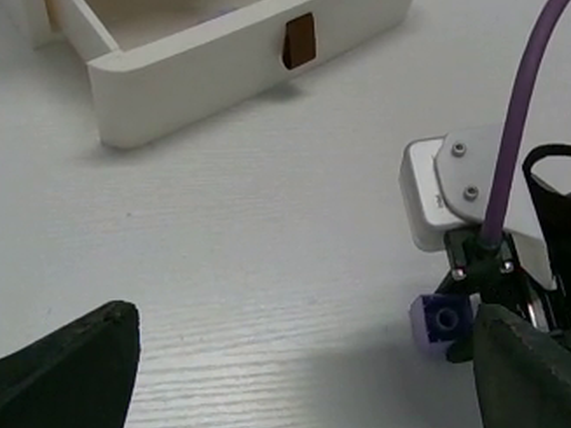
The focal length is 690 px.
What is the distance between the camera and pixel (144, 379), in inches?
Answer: 14.9 inches
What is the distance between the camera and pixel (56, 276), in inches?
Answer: 15.8 inches
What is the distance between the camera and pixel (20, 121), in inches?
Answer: 17.7 inches
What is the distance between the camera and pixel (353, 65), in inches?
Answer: 20.1 inches
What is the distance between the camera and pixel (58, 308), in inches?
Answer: 15.4 inches
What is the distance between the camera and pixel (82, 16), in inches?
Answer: 16.0 inches
